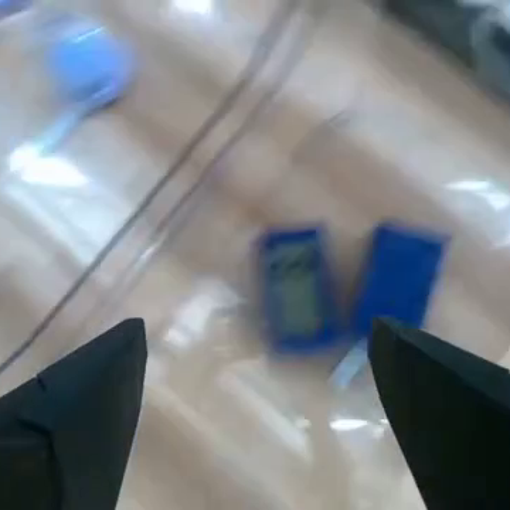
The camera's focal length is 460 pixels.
How far in front of the tool tip does the blue block @ 301,306 sit along the tool axis, ignoring sideways offset in centimetres?

11.2 centimeters

Right or left: which way to slide the gripper toward the blue block @ 301,306?

right

